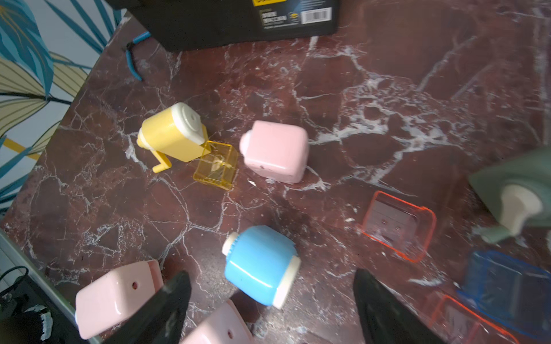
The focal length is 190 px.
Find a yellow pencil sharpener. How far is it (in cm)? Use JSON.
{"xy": [215, 172], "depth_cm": 31.2}
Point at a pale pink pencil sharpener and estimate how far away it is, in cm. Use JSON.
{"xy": [110, 300], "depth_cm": 21.7}
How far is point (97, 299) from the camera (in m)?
0.221
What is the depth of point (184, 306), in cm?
9.2
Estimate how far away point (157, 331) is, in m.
0.071
